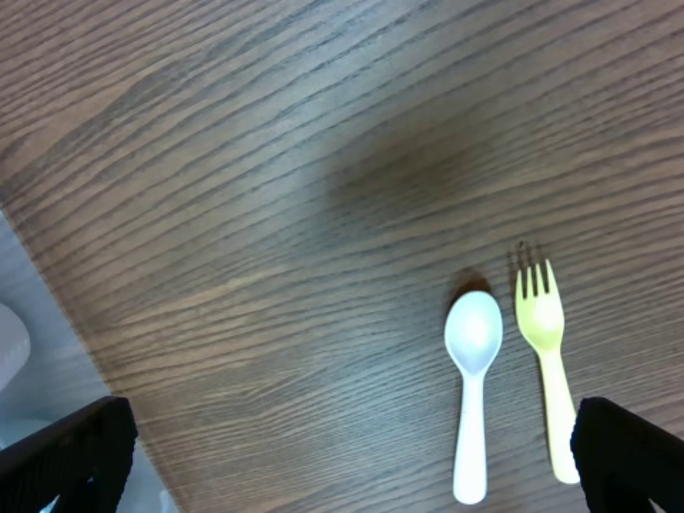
(1) So is the green fork left of the fingers, or right of them?
A: left B: right
Solution: B
(2) Measured only along the gripper's pointing direction, how far away from the fingertips is the green fork?
A: 0.152 meters B: 0.070 meters C: 0.032 meters
Solution: A
